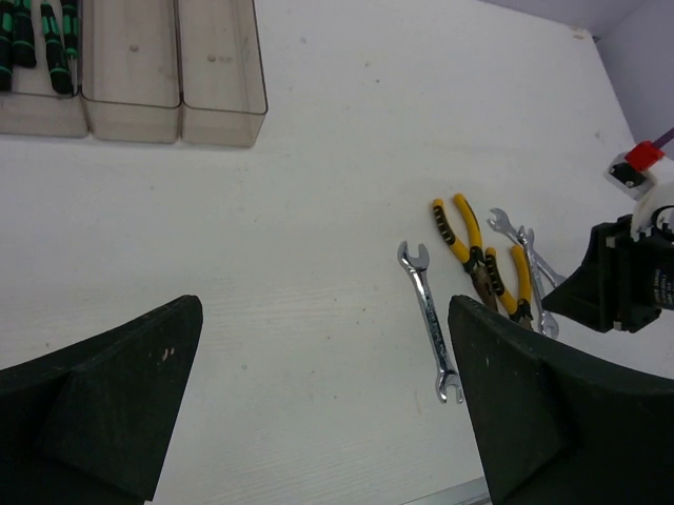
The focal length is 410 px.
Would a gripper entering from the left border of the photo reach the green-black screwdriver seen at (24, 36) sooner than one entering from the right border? yes
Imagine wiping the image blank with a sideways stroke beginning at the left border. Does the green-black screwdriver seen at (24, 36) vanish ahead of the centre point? yes
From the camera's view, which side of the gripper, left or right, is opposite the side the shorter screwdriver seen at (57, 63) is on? right
